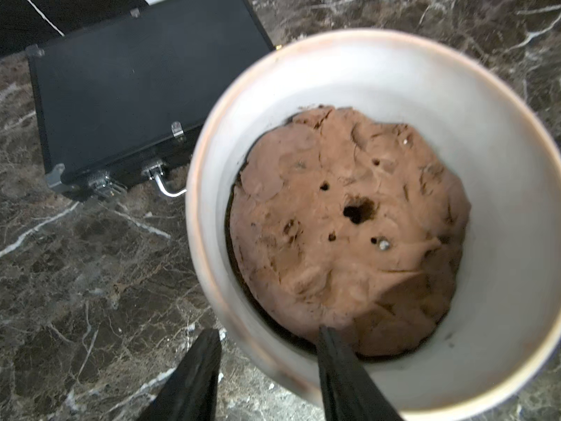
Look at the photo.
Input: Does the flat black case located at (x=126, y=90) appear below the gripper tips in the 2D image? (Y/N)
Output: N
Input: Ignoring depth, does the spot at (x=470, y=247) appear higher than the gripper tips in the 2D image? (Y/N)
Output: Y
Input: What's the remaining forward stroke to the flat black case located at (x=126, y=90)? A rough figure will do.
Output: 0.25 m
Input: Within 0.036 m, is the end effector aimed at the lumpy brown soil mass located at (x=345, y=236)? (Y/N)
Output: N
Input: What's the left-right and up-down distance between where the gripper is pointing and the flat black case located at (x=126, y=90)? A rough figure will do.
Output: 0.17 m to the left / 0.07 m up
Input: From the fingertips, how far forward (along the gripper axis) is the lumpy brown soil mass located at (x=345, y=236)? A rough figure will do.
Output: 0.08 m
